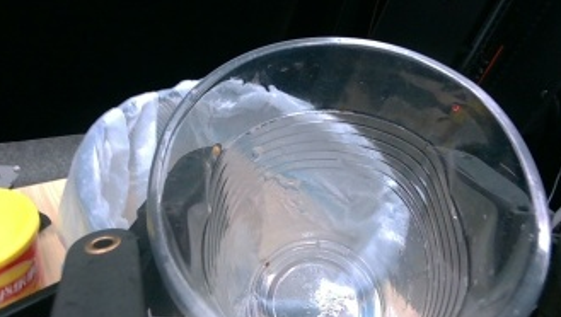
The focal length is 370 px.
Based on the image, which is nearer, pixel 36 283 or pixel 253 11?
pixel 36 283

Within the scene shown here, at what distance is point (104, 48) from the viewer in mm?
1267

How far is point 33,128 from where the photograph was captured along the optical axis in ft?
4.366

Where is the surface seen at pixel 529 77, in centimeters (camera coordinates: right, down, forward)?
(110.7, -36.0, 159.5)

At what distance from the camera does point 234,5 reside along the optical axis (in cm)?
140.7

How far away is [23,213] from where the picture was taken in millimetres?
265

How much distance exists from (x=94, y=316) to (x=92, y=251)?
16 mm

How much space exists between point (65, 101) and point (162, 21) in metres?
0.447

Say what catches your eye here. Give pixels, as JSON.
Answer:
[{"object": "clear ribbed plastic cup", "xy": [347, 205]}]

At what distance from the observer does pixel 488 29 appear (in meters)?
1.846

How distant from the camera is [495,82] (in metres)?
1.834

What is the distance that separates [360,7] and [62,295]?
169.5 centimetres

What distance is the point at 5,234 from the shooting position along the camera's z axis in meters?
0.252

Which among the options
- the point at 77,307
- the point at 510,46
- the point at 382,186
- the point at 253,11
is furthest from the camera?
the point at 510,46

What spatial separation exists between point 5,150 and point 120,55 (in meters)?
0.514

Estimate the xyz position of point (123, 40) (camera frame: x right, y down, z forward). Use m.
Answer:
(-0.542, -0.411, 1.280)

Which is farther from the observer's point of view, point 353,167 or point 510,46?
point 510,46

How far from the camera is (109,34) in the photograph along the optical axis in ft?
4.083
